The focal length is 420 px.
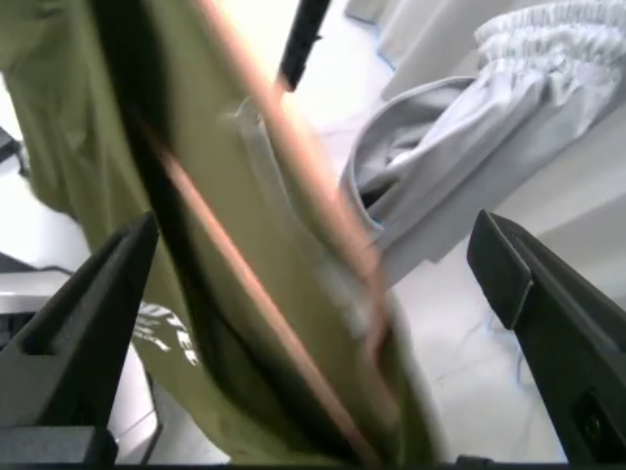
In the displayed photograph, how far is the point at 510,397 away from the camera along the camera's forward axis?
1213 mm

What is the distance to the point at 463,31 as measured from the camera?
1196 millimetres

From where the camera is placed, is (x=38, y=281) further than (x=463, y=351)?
No

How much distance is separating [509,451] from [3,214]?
1446 mm

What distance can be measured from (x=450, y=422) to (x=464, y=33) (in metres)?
1.063

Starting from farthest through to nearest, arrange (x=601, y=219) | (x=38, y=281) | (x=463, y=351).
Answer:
(x=463, y=351) > (x=601, y=219) > (x=38, y=281)

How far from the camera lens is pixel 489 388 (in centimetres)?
120.6

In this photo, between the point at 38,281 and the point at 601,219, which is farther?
the point at 601,219

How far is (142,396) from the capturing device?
0.726m

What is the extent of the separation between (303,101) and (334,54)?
251 mm

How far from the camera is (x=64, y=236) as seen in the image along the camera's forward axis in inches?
39.58

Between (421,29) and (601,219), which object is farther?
(421,29)

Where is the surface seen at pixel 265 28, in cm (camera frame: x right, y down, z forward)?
(-16.7, -71.5, 143.7)

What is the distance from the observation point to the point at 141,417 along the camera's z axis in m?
0.713

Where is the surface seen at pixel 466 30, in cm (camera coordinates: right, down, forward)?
(42.2, -56.7, 118.9)

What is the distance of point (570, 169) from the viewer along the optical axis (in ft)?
3.454

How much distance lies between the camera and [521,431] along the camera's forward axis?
3.889ft

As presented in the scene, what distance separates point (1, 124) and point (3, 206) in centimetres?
24.0

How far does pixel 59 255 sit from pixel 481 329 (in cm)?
117.6

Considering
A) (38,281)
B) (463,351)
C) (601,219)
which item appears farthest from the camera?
(463,351)

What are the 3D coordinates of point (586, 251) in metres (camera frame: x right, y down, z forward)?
(0.647, 0.039, 1.038)

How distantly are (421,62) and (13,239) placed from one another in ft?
4.102

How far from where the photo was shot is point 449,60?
1.283 metres
